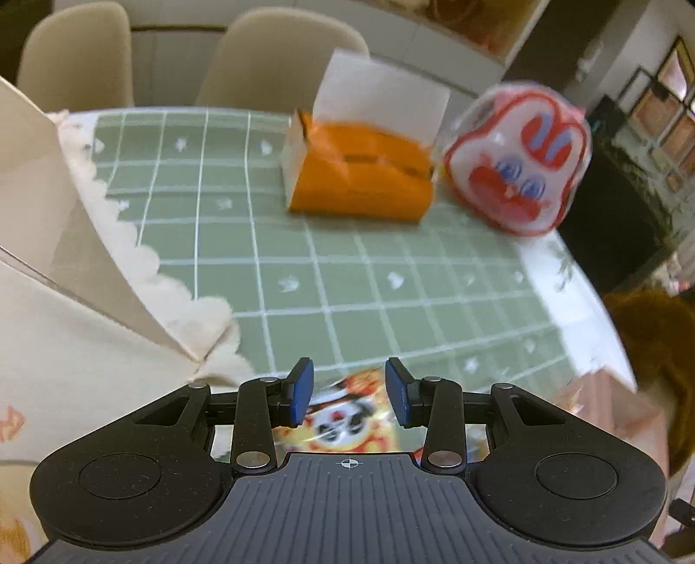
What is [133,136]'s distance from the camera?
272mm

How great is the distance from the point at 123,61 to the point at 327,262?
2.969 feet

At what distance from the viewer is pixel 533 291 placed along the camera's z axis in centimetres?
38.2

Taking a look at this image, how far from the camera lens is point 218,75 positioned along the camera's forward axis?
0.64 m

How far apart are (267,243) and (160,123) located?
0.647ft

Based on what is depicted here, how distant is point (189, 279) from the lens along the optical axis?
0.746 feet

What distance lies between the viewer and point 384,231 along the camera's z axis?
1.106 feet

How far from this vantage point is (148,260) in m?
0.22

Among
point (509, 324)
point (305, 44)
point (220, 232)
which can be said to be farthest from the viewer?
point (305, 44)

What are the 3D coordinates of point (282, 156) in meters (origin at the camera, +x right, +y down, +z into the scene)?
(-0.071, -0.137, 0.331)

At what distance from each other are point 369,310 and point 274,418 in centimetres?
18.5

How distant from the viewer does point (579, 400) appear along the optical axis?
24.4 cm

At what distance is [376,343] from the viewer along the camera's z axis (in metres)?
0.26

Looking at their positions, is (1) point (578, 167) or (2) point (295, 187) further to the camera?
(1) point (578, 167)

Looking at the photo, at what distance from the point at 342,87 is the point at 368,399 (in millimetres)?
262

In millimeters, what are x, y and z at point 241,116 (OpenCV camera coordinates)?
(-122, -192, 328)

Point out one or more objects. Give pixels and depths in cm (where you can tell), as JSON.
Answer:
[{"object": "red-and-white rabbit bag", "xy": [517, 160], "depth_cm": 35.3}, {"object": "green checked tablecloth", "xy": [348, 282], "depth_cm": 28.1}, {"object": "large cream paper bag", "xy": [87, 304]}, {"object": "orange tissue box", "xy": [361, 182], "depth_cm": 29.2}]

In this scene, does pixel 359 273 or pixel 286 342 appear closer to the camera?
pixel 286 342
